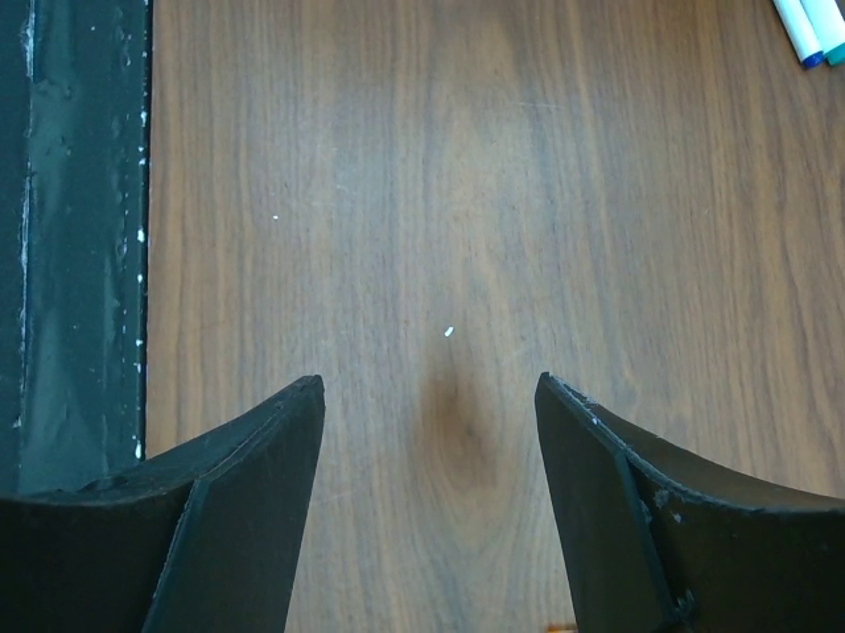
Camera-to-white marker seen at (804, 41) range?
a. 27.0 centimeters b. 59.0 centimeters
a.
